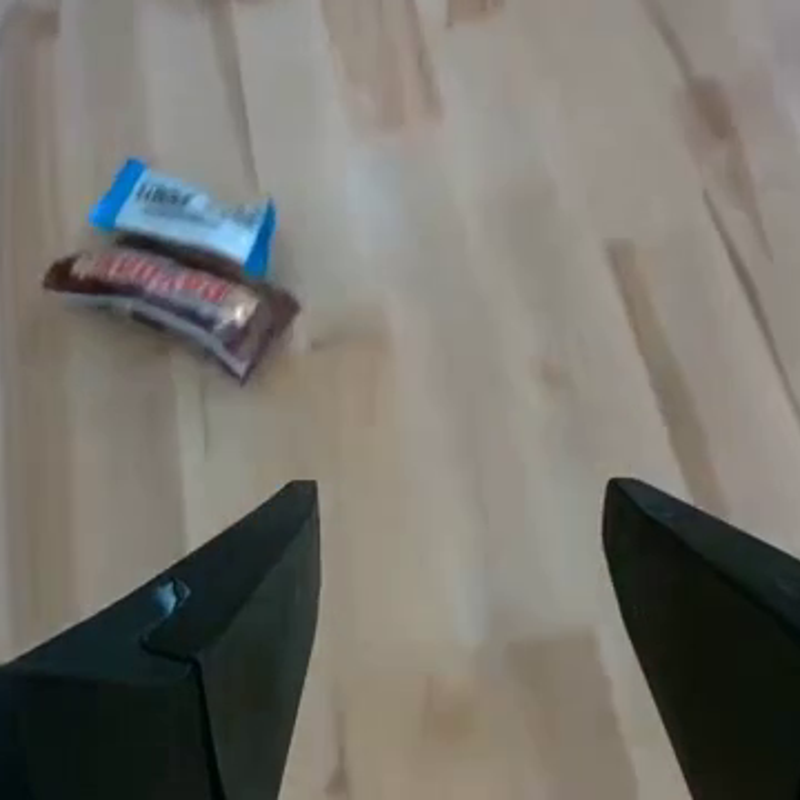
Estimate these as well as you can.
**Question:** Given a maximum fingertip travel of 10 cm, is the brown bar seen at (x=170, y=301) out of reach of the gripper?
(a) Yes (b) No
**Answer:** a

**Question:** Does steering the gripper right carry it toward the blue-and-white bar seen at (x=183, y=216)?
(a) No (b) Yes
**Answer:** a

